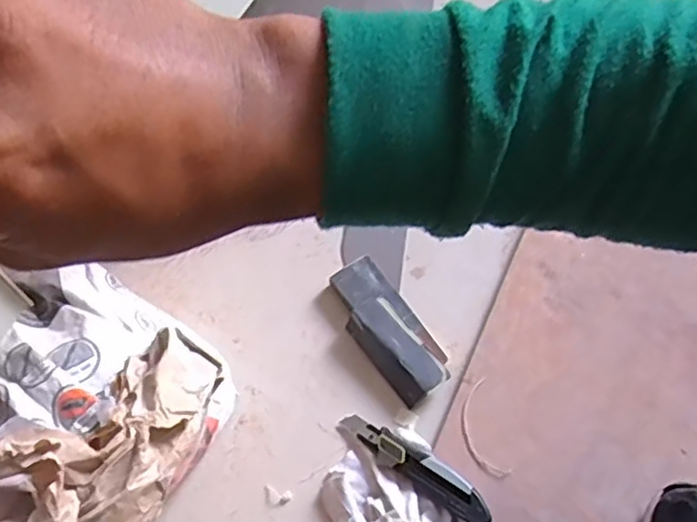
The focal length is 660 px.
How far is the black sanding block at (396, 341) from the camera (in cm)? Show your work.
Endpoints: (340, 269), (433, 390)
Physical size ≈ 16.4 cm
Size in the image = √((433 − 340)² + (390 − 269)²) = 153 px
Distance from the camera = focal length × physical size ÷ size in the image = 660 × 16.4 ÷ 153 = 70.7 cm
